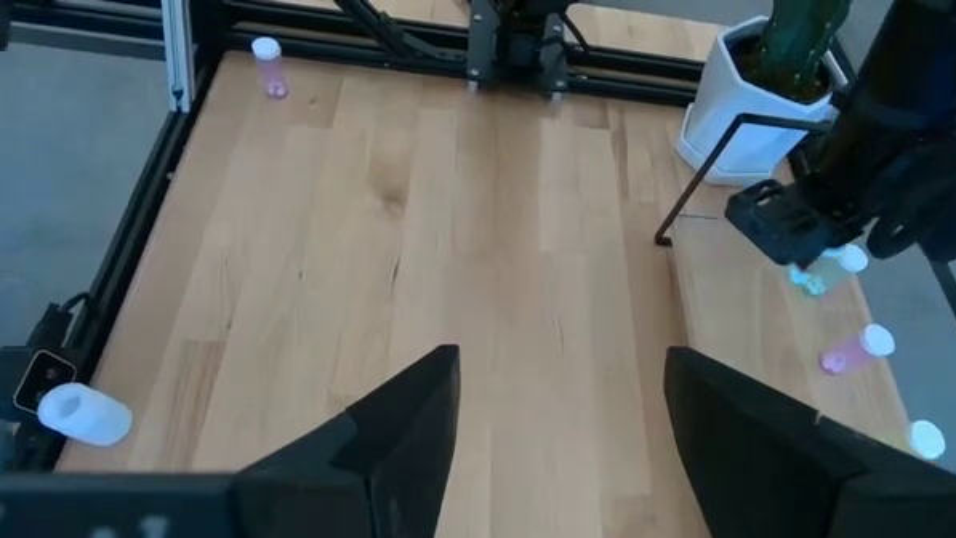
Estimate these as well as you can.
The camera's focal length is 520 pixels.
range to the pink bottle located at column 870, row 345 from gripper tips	43.0cm
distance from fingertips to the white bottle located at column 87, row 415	40.6cm
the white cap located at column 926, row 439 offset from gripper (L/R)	Right 30.5cm
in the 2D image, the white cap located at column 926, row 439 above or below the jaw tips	Below
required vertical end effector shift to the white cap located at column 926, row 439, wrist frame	Down 19.4cm
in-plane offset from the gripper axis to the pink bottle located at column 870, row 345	Right 28.8cm and down 14.4cm
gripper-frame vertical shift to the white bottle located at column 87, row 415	Down 16.0cm
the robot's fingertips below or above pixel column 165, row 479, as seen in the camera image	Above
